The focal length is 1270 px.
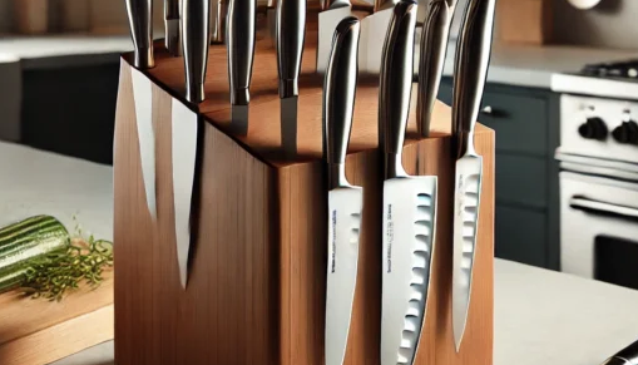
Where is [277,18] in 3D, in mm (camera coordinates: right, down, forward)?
(-30, -119, 914)

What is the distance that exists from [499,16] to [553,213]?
100cm

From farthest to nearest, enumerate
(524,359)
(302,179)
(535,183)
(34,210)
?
(535,183), (34,210), (524,359), (302,179)

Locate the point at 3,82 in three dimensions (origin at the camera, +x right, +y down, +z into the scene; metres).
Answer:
(-0.87, -0.28, 3.48)

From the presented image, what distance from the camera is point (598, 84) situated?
305 cm

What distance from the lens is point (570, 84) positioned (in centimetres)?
311

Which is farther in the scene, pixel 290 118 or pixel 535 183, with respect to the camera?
pixel 535 183

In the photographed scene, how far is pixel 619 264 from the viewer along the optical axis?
3.09 metres

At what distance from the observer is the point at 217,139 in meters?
0.94

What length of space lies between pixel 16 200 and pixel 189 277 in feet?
2.78

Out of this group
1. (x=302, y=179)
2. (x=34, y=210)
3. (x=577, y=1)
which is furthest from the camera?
(x=577, y=1)

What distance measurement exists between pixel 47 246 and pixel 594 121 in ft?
6.73

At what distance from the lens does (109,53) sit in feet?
12.2

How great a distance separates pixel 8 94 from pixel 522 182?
1.43 meters

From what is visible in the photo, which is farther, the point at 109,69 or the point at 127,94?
the point at 109,69

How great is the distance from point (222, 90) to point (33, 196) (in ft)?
2.83

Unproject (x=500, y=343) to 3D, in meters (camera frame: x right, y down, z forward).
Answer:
(0.17, 0.15, 1.18)

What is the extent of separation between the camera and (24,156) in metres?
2.11

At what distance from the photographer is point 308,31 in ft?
3.53

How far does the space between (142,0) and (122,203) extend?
176 mm

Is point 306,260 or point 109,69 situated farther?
point 109,69

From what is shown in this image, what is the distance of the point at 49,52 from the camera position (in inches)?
143

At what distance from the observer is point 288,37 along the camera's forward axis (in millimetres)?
898
